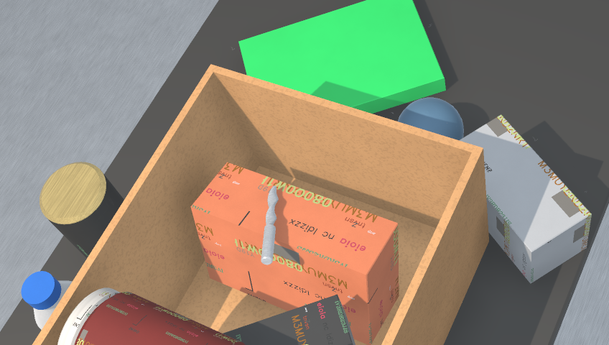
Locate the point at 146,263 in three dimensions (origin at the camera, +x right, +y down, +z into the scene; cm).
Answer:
(-14.2, 8.2, 79.0)

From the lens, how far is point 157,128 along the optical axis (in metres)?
0.989

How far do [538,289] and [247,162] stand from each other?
0.314 meters

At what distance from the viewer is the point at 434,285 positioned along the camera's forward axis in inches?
27.21

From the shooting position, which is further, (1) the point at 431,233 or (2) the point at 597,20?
(2) the point at 597,20

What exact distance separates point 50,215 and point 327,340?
0.952 ft

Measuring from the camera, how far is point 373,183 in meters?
0.834

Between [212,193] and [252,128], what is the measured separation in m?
0.095

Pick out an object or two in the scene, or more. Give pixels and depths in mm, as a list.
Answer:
- box (303, 248): 740 mm

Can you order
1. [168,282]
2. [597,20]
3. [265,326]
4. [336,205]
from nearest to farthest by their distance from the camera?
1. [265,326]
2. [336,205]
3. [168,282]
4. [597,20]

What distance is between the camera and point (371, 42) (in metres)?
0.958

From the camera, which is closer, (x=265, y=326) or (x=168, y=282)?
(x=265, y=326)

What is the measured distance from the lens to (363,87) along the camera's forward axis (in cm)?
93.0

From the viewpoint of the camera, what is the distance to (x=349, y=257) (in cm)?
72.9

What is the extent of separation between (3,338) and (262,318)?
10.68 inches

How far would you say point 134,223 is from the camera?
29.68 inches

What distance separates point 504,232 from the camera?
79.3 centimetres

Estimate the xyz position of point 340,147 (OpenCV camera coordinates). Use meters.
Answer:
(0.032, -0.023, 0.801)
